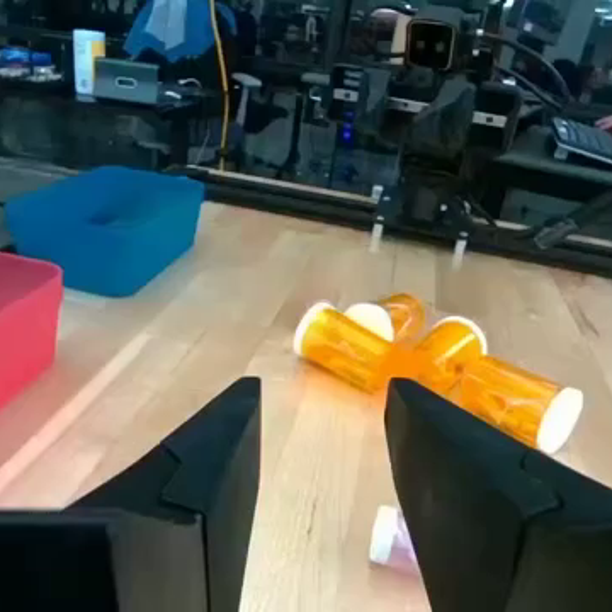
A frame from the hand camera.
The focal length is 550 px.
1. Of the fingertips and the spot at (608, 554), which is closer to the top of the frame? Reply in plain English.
The fingertips are nearer the top of the frame than the spot at (608, 554).
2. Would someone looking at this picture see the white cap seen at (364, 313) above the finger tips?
Yes.
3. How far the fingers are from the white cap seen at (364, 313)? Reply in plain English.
About 313 millimetres.
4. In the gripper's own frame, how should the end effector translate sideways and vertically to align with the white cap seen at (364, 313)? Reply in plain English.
You'd move 57 millimetres to the right and 87 millimetres down.
